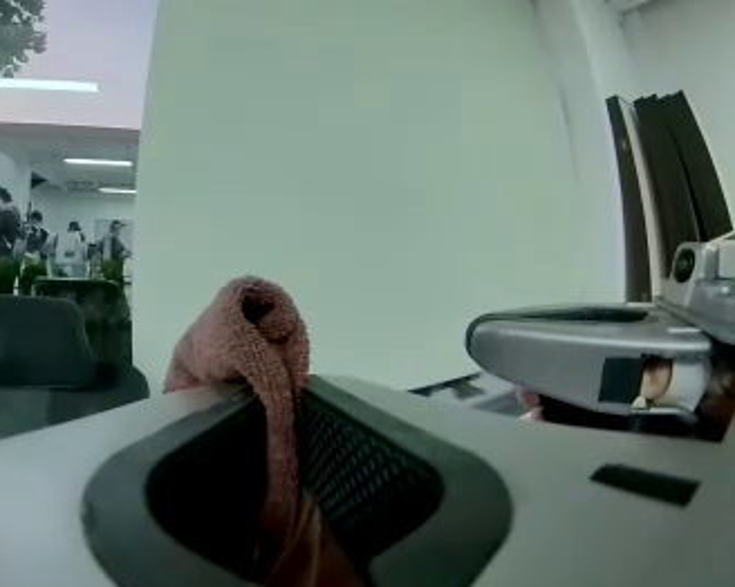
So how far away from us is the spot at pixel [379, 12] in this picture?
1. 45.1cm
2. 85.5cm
2.
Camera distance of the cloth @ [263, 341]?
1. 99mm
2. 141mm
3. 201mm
1.
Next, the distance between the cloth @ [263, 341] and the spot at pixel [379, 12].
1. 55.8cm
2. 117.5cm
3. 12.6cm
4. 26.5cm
2.
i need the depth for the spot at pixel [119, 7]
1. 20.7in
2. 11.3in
1.
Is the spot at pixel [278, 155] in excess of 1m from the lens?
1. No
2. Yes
1.
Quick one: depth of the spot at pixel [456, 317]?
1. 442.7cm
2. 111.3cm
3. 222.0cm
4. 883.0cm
2.
